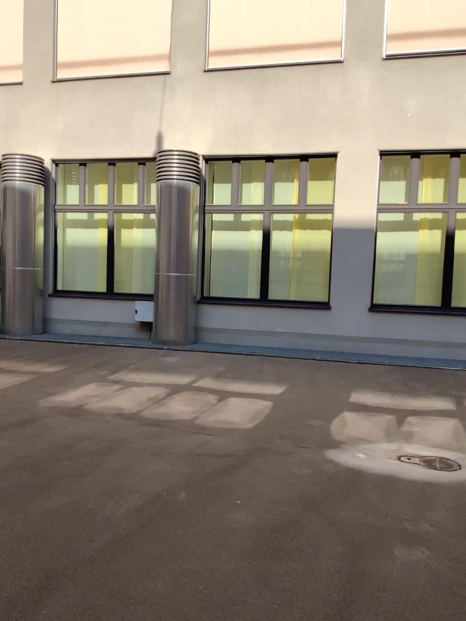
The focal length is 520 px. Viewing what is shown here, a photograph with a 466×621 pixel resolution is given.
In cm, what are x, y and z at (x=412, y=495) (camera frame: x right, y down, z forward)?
(125, 131, 361)

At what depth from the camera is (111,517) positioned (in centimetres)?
306

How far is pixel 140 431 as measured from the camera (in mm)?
4684

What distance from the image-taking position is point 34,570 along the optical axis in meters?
2.46

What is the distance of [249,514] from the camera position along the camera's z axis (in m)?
3.19

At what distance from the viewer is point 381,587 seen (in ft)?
8.06

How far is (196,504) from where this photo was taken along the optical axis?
3.30 m

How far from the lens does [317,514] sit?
3.23 metres

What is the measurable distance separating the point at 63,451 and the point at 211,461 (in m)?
1.18

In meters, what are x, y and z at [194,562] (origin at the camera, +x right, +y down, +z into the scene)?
(-0.20, 1.28, 2.60)

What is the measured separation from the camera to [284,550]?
2.76 meters

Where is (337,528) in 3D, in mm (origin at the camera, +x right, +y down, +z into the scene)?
(610, 1299, 3039)

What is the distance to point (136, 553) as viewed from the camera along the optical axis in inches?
105

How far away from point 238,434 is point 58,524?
6.98 feet
